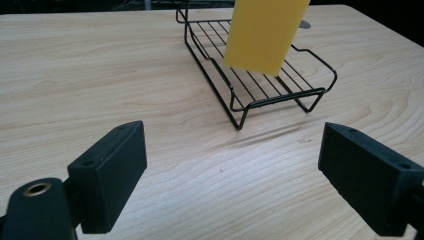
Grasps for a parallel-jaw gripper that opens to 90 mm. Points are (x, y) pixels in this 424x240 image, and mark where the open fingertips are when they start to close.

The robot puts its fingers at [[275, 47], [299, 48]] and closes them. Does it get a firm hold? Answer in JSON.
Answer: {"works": false, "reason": "misses"}

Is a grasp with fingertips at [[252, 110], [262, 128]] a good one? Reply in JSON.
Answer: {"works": true}

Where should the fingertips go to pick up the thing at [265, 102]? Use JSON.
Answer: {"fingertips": [[263, 108], [277, 124]]}

